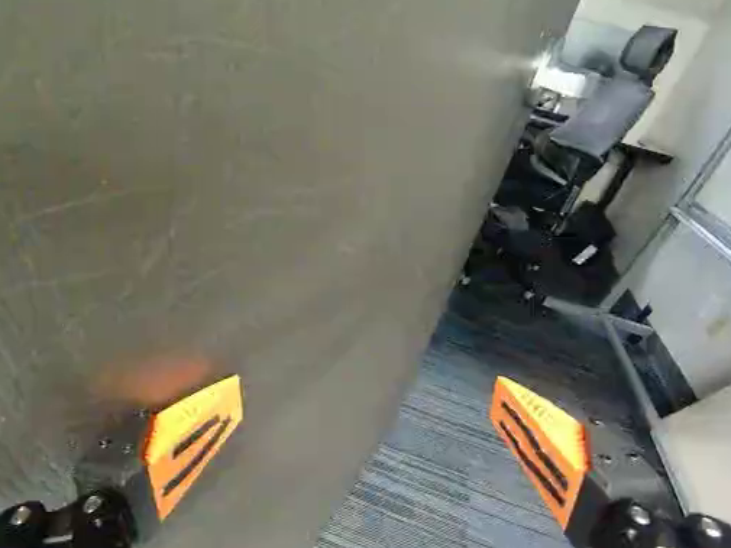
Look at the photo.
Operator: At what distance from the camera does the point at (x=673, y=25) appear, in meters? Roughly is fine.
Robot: 2.2
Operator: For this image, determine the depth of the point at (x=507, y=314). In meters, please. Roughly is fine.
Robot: 1.8
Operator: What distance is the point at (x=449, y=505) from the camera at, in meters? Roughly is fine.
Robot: 1.0
